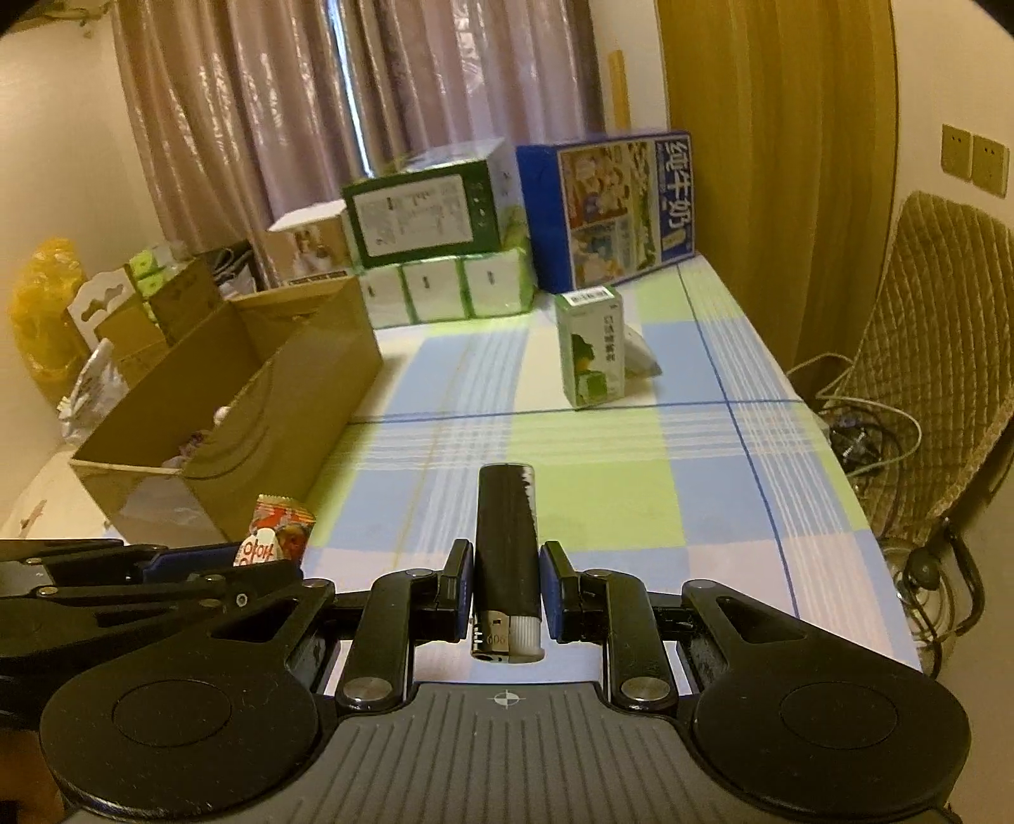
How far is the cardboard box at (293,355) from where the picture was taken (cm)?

41.0

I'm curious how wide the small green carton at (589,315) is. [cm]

6.1

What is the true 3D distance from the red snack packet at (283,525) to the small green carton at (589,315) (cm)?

31.7

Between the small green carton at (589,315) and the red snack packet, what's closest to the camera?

red snack packet

